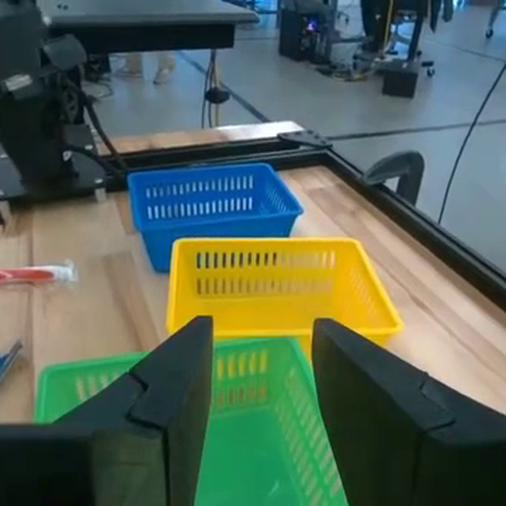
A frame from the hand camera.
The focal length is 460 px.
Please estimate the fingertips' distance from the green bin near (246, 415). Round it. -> ~21 cm
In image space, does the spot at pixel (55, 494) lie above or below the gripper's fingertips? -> below
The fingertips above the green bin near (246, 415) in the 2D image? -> yes
